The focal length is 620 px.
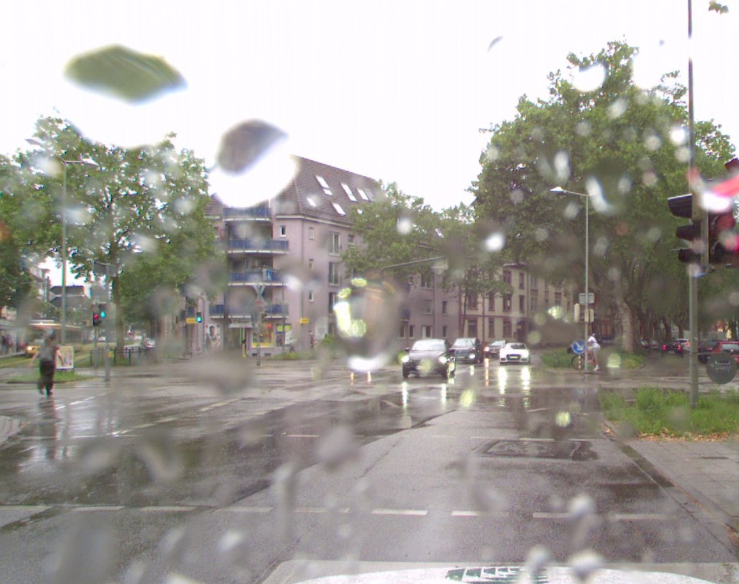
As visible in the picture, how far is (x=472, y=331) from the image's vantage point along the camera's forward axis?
247ft

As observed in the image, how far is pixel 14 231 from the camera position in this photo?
1406 inches

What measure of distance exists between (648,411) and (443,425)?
3.33 meters

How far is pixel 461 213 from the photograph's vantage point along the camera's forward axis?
6415 cm

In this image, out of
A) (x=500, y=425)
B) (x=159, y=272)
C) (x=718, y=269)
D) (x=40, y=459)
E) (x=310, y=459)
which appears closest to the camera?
(x=718, y=269)

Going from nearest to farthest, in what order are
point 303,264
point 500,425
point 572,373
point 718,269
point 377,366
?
point 718,269
point 500,425
point 572,373
point 377,366
point 303,264

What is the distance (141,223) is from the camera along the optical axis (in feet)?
126

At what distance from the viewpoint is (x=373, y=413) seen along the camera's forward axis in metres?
30.2

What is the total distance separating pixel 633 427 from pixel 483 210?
27597 mm

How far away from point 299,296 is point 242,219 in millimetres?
8014

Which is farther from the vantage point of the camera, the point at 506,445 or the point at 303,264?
the point at 303,264

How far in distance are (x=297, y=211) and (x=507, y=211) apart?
26.4 metres

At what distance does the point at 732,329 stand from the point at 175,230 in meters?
38.9

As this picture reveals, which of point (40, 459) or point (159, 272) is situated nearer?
point (40, 459)

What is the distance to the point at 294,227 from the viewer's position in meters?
56.2

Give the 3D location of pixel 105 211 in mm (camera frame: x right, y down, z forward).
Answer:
(-14963, -4512, 40657)

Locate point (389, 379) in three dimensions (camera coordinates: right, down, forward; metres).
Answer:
(1.18, 4.25, 30.41)

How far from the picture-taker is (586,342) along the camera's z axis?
2619cm

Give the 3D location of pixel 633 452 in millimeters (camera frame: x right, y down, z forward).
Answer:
(3307, 1983, 7187)

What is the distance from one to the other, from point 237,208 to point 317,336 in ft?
43.5

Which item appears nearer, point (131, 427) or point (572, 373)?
point (131, 427)

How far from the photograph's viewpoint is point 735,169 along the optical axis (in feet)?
21.2

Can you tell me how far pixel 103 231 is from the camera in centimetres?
3763
